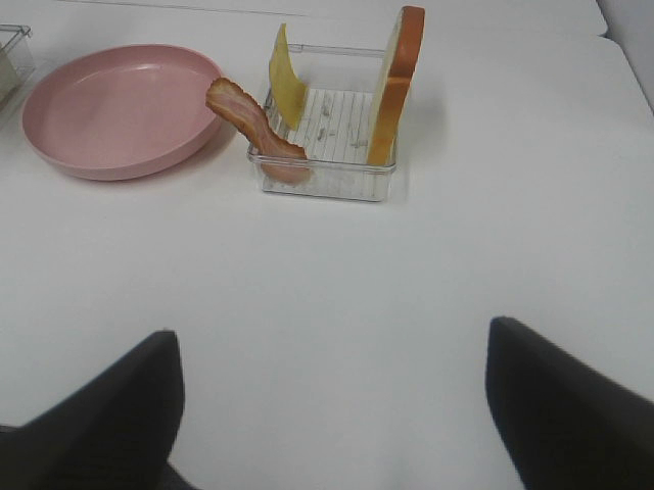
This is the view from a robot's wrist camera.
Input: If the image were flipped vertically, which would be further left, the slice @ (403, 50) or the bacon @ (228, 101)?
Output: the bacon
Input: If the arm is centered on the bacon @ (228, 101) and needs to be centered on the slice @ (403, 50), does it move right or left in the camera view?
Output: right
